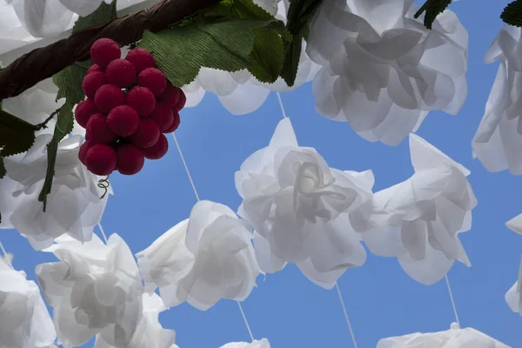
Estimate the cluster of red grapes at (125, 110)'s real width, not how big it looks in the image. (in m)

~0.100 m.

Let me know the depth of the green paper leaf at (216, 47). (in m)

~1.295 m.

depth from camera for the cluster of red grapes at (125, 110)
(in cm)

~121.5 cm.

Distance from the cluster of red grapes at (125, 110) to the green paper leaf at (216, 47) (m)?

~0.136 m.

